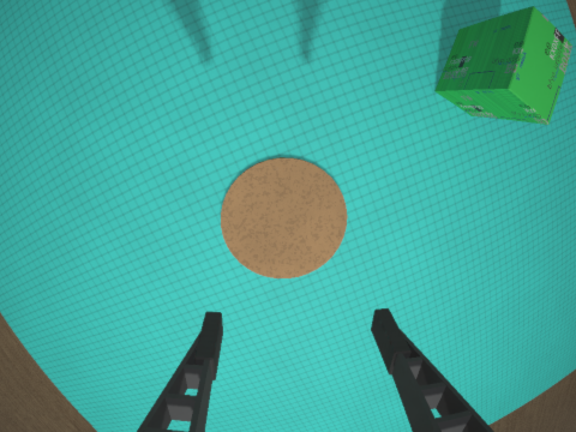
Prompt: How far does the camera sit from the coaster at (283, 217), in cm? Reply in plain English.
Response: The depth is 27.8 centimetres.

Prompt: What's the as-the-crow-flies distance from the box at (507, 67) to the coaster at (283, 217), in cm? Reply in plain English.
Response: Estimated: 20.0 centimetres.

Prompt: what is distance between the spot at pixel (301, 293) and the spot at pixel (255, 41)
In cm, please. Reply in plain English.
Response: The distance is about 21.7 centimetres.

